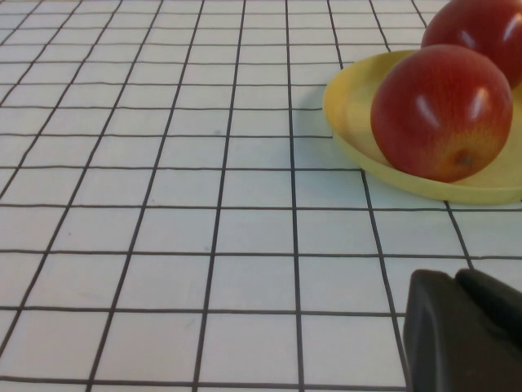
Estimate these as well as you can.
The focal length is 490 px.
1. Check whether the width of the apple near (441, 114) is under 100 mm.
Yes.
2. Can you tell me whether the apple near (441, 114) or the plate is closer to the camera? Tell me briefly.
The apple, by the look of it.
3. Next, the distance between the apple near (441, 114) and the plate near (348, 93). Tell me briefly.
Straight line: 133 mm.
